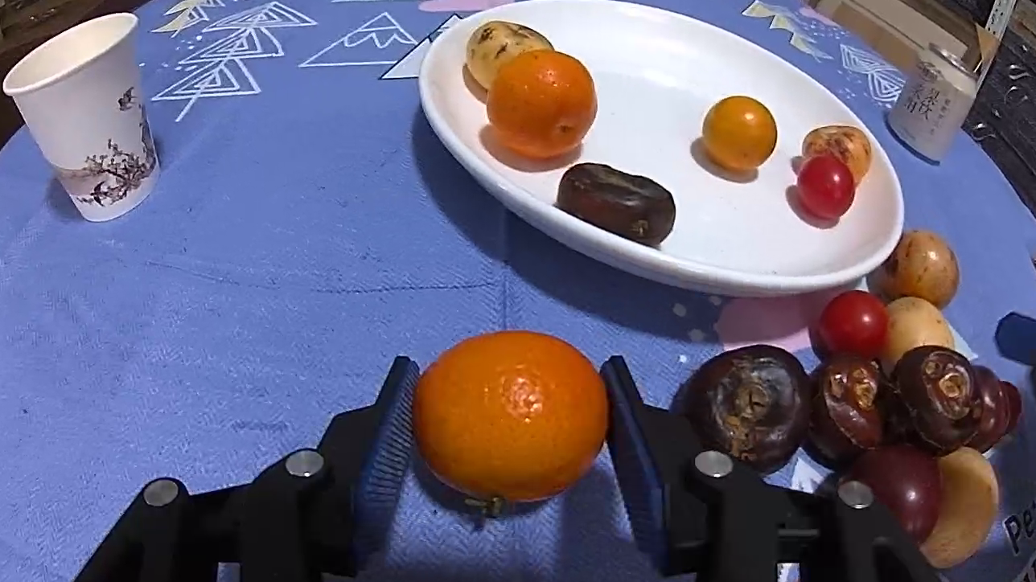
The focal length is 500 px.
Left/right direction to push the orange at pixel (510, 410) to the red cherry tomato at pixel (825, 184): right.
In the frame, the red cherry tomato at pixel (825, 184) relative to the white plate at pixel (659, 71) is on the right.
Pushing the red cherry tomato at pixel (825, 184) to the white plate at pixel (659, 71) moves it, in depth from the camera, farther
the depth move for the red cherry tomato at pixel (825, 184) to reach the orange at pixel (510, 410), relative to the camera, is closer
